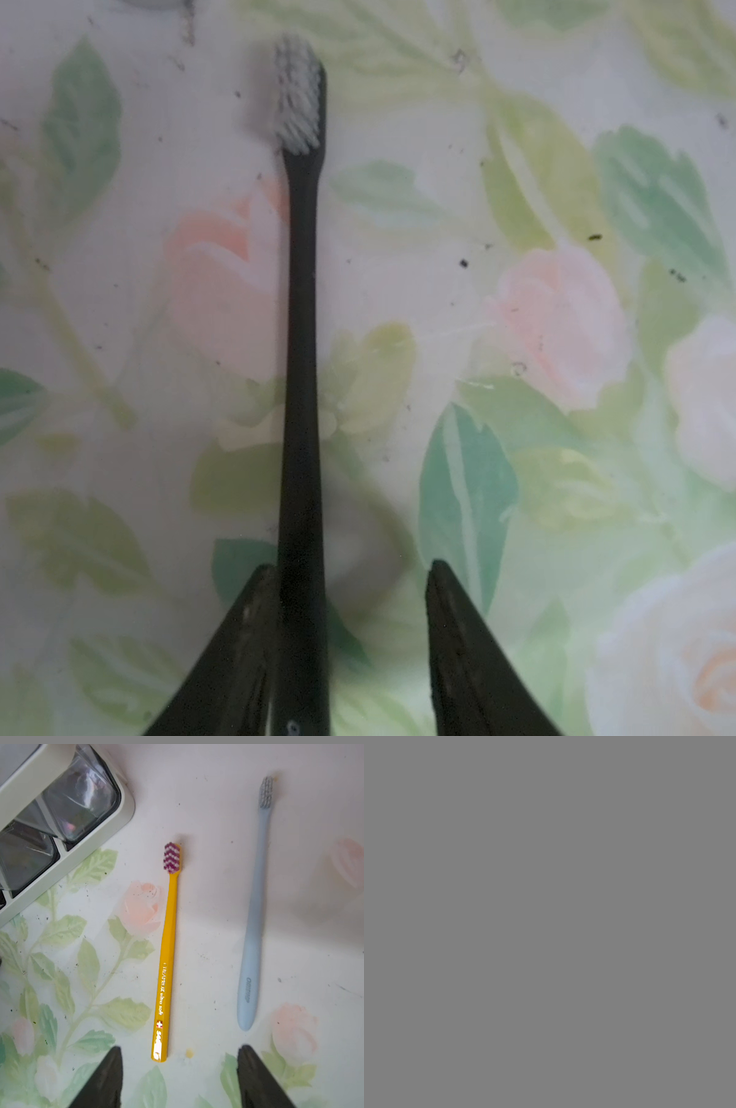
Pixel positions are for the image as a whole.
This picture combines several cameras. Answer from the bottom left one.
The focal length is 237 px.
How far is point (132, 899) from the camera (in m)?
0.23
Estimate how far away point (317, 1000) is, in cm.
18.3
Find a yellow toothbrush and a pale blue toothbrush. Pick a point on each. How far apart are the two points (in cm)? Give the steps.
Yellow toothbrush: at (166, 952), depth ~ 20.9 cm
Pale blue toothbrush: at (252, 934), depth ~ 19.3 cm
Gap across the image ~ 7.3 cm
Depth gap = 20.9 - 19.3 = 1.6 cm
Distance = sqrt(gap across the image**2 + depth gap**2) = sqrt(7.3**2 + 1.6**2) = 7.5 cm
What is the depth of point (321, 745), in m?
0.18
